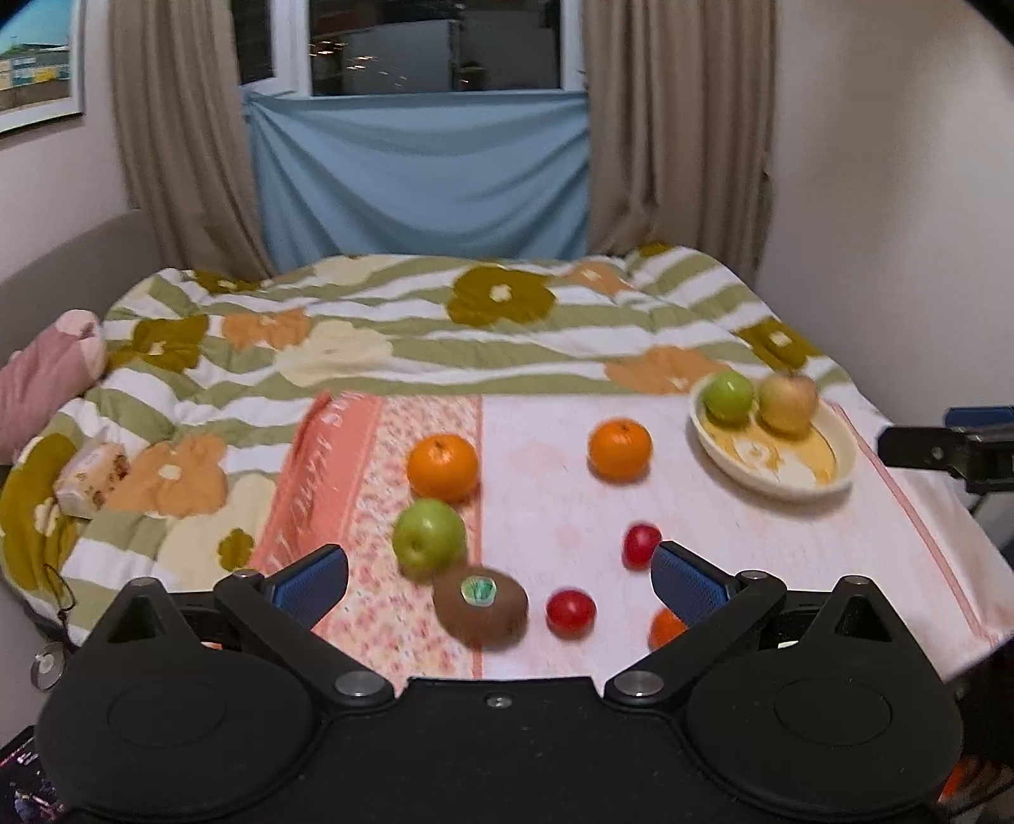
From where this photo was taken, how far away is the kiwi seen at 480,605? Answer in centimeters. 28.1cm.
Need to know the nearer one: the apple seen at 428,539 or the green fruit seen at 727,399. The apple.
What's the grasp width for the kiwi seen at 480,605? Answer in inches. 2.4in.
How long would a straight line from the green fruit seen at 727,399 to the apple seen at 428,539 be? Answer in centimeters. 33.5cm.
